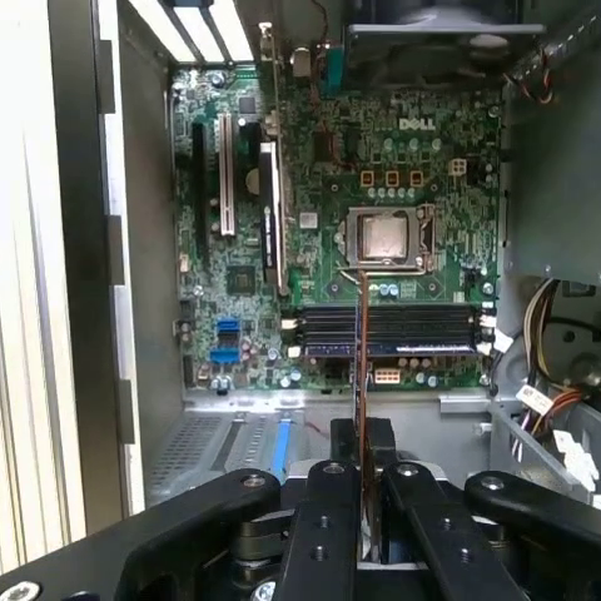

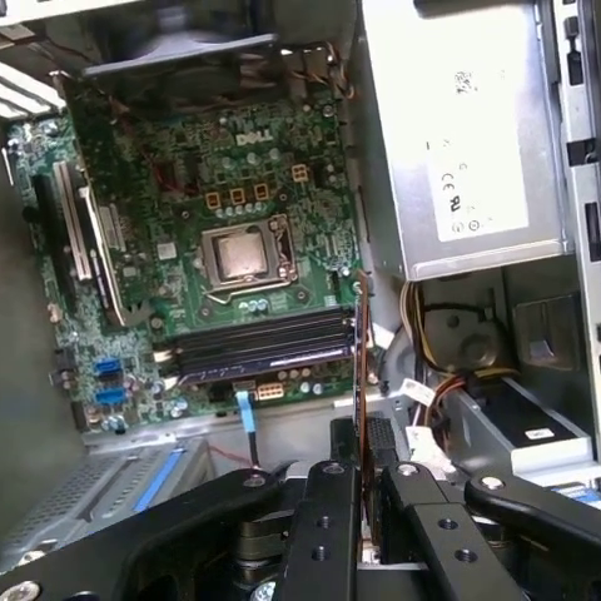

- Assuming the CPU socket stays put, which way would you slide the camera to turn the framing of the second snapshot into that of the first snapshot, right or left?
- left
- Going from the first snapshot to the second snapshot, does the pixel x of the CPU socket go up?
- no
